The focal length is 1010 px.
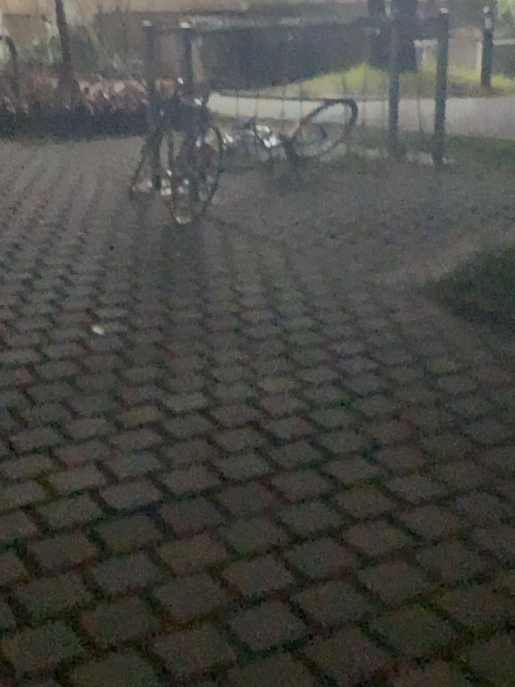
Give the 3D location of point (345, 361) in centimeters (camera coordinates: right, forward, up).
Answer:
(37, 424, -7)

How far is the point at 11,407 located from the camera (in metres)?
3.76

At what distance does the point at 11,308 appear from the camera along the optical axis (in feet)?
15.9

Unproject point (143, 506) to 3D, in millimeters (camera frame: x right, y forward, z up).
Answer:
(-344, 3030, -493)

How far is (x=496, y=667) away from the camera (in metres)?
2.30

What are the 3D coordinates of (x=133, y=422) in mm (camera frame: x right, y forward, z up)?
(-447, 3641, -285)

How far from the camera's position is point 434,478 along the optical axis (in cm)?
324

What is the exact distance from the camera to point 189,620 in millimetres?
2476

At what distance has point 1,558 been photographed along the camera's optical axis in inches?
108

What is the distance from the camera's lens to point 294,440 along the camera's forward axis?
3495 millimetres

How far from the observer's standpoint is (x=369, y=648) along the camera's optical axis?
2.37m

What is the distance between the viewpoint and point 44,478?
3215 millimetres
